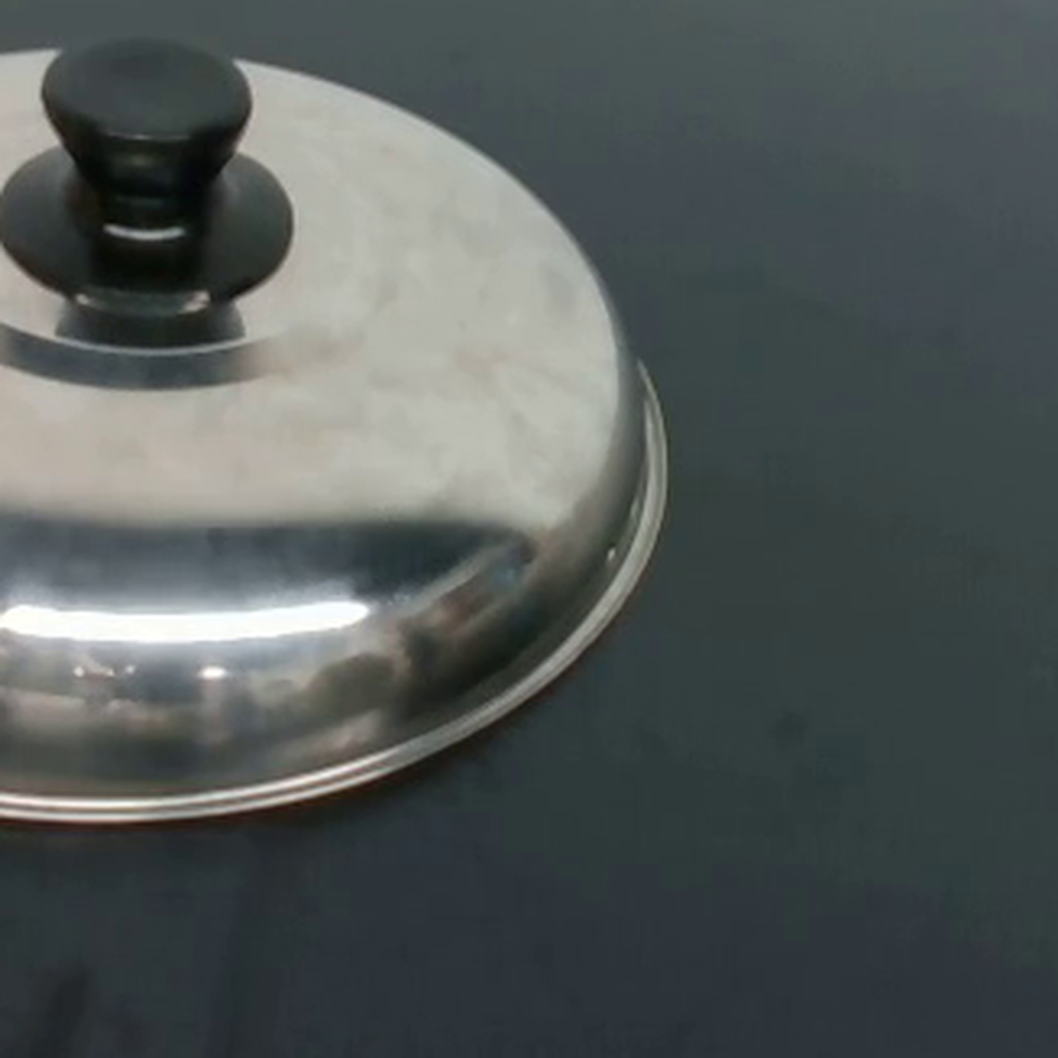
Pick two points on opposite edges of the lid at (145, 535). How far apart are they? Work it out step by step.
Actual size ~ 14.9 cm
Endpoints: (145, 43), (145, 820)
Apparent size = 820 - 43 = 777 px
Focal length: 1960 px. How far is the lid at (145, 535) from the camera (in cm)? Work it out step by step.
Depth = focal length * actual size / apparent size = 1960 * 14.9 / 777 = 37.6 cm
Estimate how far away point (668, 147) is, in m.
0.533
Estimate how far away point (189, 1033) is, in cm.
30.7
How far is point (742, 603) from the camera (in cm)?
40.5
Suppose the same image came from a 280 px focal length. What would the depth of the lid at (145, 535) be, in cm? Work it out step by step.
Depth = focal length * actual size / apparent size = 280 * 14.9 / 777 = 5.4 cm
